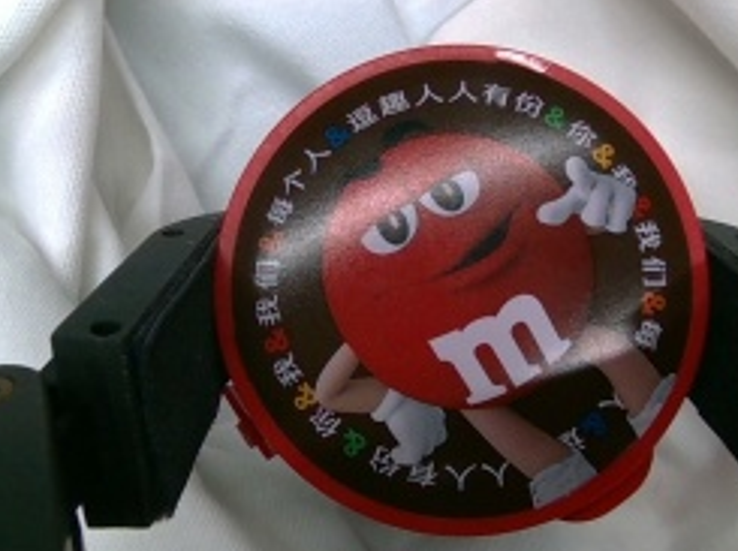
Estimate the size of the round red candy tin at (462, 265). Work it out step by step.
Physical size ≈ 6.5 cm
Endpoints: (462, 46), (462, 534)
Size in the image = 534 − 46 = 488 px
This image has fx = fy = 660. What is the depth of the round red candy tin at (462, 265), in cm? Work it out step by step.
Depth = focal length × physical size / size in the image = 660 × 6.5 / 488 = 8.8 cm
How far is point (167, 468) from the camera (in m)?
0.075
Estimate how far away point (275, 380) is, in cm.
8.5
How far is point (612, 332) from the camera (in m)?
0.086
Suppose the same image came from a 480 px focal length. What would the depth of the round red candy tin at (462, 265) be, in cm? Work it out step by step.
Depth = focal length × physical size / size in the image = 480 × 6.5 / 488 = 6.4 cm
